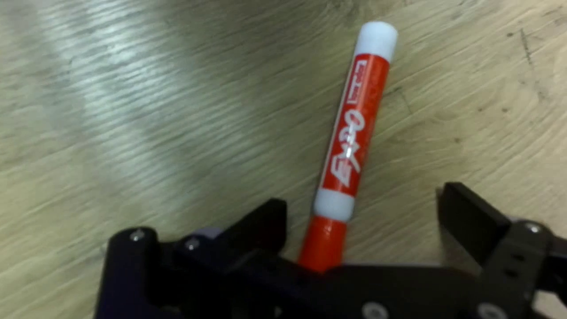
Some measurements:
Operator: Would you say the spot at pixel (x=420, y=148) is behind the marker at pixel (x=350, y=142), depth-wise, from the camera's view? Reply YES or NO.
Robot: YES
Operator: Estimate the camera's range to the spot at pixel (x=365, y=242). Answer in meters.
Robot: 0.150m
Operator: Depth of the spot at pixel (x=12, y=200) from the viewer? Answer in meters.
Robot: 0.126m
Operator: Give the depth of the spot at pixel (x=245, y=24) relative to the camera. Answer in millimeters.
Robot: 154mm
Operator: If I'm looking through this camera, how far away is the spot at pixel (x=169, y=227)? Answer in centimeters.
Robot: 13.5cm
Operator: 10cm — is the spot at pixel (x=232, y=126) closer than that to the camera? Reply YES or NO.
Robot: NO
